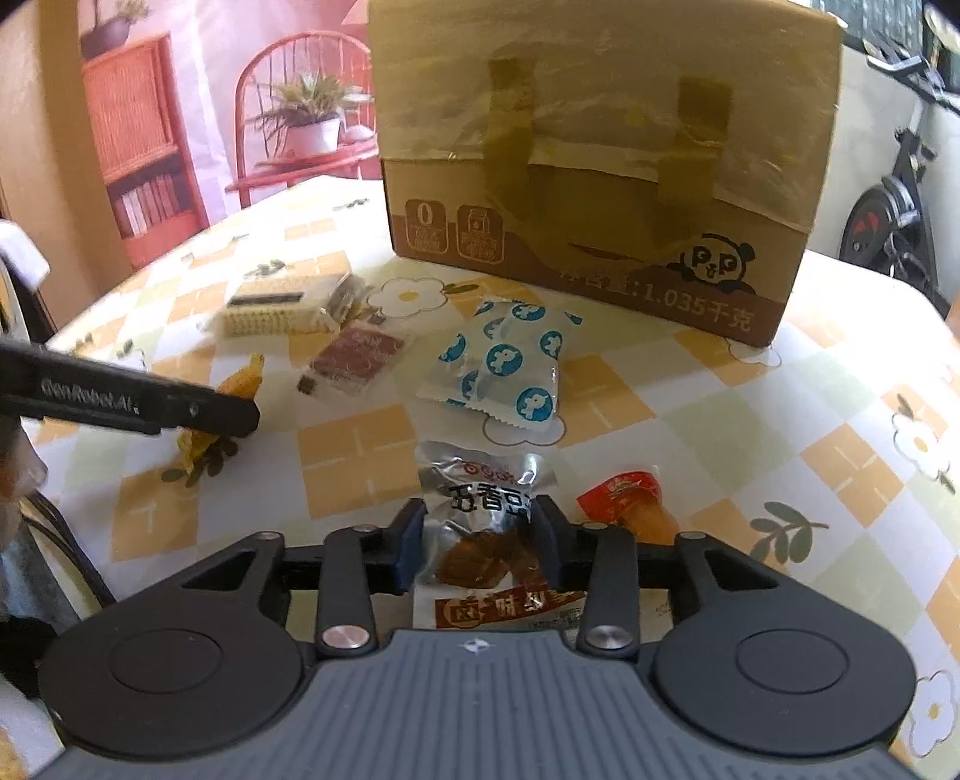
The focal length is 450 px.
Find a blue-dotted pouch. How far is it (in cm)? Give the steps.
Location: (498, 366)
Endpoints: (450, 342), (558, 374)
Span in the image = √((558 - 450)² + (374 - 342)²) = 113 px
Real span ≈ 5.8 cm
Distance = focal length × real span / span in the image = 450 × 5.8 / 113 = 23.1 cm
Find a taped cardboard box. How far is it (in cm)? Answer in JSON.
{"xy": [628, 153], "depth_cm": 22.7}
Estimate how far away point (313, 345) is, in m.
0.279
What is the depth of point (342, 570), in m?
0.076
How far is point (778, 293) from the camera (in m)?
0.233
